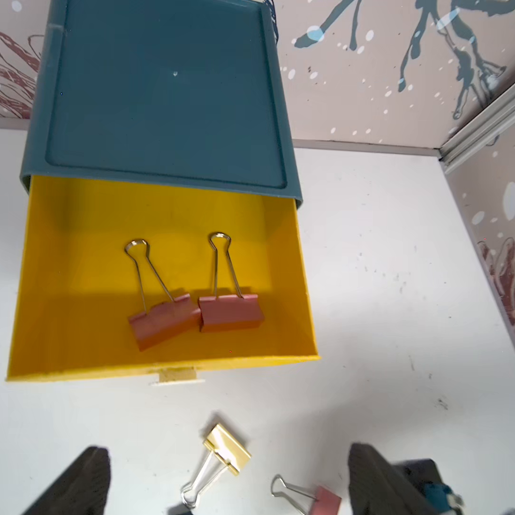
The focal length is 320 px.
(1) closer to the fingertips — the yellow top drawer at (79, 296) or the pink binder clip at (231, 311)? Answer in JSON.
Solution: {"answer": "pink binder clip"}
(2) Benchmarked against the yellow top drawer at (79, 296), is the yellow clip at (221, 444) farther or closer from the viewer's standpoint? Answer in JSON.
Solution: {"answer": "farther"}
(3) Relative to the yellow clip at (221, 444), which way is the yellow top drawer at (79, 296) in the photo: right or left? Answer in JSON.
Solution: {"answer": "left"}
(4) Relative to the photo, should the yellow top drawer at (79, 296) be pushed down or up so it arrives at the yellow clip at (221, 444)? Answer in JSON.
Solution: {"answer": "down"}
